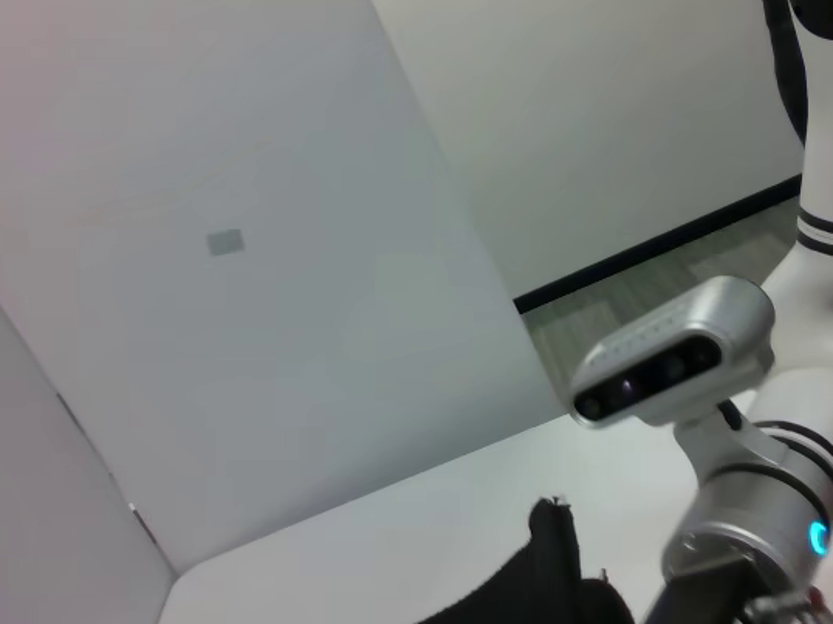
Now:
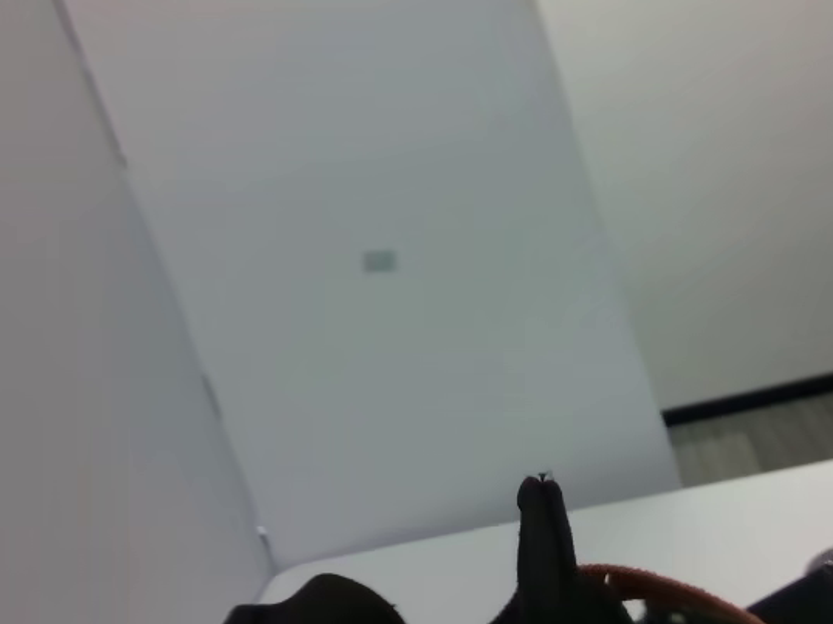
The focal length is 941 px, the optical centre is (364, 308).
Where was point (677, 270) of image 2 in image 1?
[520, 155]
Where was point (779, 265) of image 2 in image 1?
[614, 134]
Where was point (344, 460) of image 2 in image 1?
[224, 449]
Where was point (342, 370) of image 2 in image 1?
[204, 360]
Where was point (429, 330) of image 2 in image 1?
[287, 303]
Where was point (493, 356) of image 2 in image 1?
[356, 317]
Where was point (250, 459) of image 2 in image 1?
[124, 468]
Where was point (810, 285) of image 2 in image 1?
[644, 148]
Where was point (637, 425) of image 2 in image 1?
[508, 357]
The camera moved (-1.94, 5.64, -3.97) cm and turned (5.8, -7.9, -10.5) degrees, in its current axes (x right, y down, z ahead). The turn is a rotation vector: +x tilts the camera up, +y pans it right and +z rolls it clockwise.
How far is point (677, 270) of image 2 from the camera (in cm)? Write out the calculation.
Match in image 1: (520, 155)
Lens distortion: small
Without the rotation = (520, 155) rotated by (-5.8, 7.9, 10.5) degrees = (672, 291)
Disparity in y = 291 - 270 = 21 px
Pixels from centre = 291 - 308 = -17 px
Depth = (focal length * move down - pixels from centre * move ahead) / disparity = (941 * 5.64 - (-17) * (-3.97)) / 21 = (5307.24 - 67.49) / 21 = 5239.75 / 21 = 249.5 cm
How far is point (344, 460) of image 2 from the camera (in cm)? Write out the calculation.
Match in image 1: (224, 449)
Lens distortion: small
Without the rotation = (224, 449) rotated by (-5.8, 7.9, 10.5) degrees = (321, 529)
Disparity in y = 529 - 460 = 69 px
Pixels from centre = 529 - 308 = 221 px
Depth = (focal length * move down - pixels from centre * move ahead) / disparity = (941 * 5.64 - 221 * (-3.97)) / 69 = (5307.24 - (-877.37)) / 69 = 6184.61 / 69 = 89.6 cm
